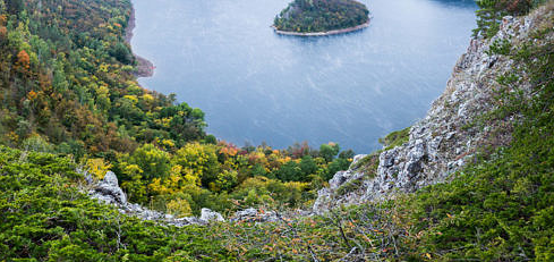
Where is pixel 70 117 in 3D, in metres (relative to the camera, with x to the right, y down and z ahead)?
(-26.62, -1.81, 62.17)

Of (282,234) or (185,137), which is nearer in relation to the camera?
(282,234)

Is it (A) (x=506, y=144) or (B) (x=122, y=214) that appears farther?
(A) (x=506, y=144)

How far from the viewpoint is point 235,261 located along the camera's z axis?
6.34 metres

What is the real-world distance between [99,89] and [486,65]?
72875mm

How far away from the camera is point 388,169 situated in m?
14.4

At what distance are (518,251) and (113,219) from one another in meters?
5.86

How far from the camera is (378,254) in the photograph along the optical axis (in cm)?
613

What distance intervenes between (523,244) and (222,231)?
4392 mm

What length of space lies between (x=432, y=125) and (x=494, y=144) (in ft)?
13.4

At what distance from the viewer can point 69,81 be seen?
75.9m

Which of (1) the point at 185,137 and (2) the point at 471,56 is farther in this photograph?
(1) the point at 185,137

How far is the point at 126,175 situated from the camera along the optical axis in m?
39.2

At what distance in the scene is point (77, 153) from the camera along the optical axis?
48688 millimetres

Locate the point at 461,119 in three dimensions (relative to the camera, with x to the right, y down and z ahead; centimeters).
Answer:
(529, -32, 1286)

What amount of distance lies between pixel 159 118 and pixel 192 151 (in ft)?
83.5

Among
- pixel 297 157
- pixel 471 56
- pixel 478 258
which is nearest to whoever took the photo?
pixel 478 258

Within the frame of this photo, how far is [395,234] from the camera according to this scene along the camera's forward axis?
6679 mm

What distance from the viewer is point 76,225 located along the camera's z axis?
287 inches

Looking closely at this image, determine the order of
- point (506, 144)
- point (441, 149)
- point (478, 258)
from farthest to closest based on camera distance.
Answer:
point (441, 149), point (506, 144), point (478, 258)

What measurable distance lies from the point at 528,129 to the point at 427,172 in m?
3.22

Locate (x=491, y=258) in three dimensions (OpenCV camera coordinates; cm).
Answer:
(270, 159, 568)

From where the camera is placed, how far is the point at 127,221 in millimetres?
7633
